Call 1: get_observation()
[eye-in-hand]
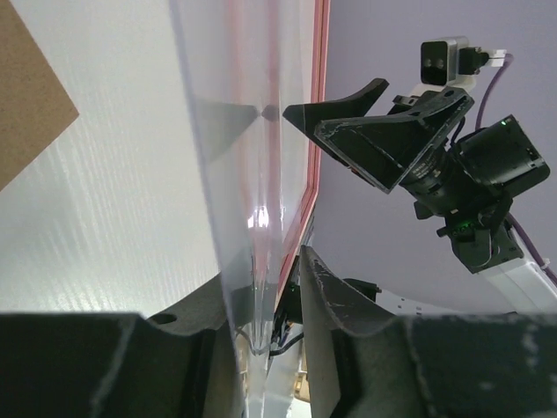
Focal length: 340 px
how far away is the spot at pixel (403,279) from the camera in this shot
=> roughly 85.8 cm
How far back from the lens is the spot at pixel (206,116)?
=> roughly 21.9 cm
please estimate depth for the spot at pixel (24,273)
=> roughly 11.6 cm
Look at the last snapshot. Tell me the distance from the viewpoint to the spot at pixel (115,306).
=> roughly 16.5 cm
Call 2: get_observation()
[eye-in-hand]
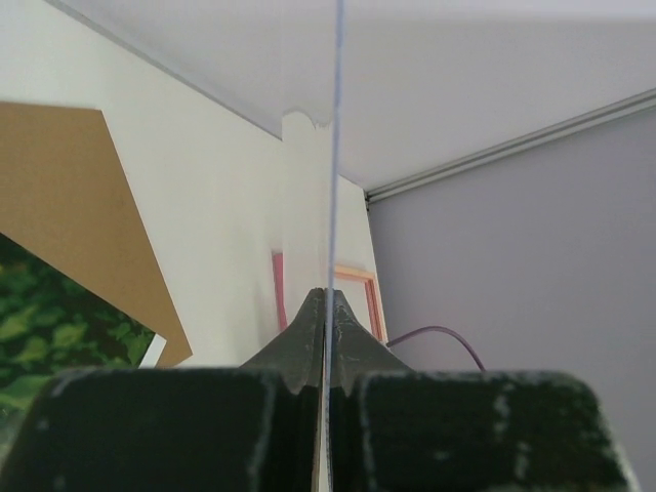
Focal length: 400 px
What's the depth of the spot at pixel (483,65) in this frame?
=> roughly 65.6 cm
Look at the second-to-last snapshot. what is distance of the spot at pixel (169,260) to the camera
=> roughly 20.9 cm
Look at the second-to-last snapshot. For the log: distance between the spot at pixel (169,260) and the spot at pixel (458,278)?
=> roughly 80.7 cm
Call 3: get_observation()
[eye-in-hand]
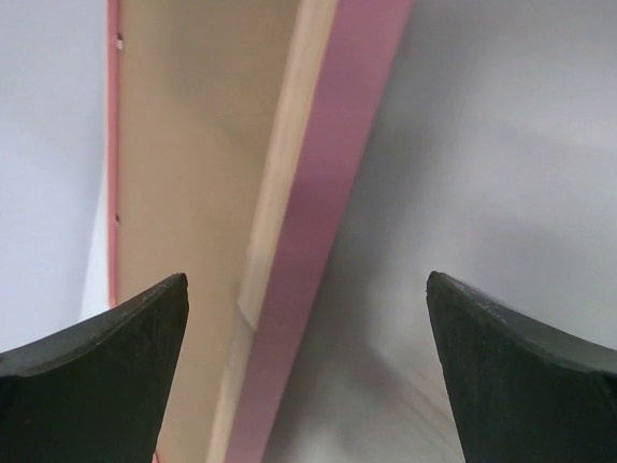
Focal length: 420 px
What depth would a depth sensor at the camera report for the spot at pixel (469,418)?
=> roughly 11.2 cm
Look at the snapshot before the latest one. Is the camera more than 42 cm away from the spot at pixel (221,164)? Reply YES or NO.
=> YES
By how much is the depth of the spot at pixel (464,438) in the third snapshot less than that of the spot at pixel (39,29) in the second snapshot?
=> 30.4 cm
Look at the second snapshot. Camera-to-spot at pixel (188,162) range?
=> roughly 55.4 cm
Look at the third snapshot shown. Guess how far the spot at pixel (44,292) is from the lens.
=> roughly 71.1 cm
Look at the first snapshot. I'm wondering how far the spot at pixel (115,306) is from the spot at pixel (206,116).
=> roughly 12.3 cm
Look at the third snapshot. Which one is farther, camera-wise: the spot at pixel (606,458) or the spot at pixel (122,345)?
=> the spot at pixel (122,345)
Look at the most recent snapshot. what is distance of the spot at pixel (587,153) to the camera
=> roughly 12.6 cm
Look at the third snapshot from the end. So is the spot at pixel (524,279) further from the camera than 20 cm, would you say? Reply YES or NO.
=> YES
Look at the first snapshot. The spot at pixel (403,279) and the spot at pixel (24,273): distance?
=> roughly 85.8 cm
